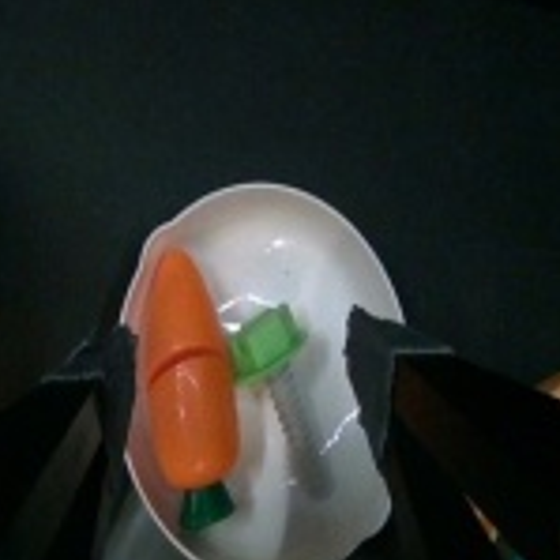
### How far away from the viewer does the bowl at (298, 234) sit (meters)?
0.237 meters

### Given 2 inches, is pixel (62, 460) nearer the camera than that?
no

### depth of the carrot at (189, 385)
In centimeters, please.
21.3 centimeters

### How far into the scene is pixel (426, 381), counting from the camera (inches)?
4.3 inches

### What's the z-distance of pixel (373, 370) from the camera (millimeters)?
132 millimeters

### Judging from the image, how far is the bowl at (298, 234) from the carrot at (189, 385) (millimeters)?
63 millimeters

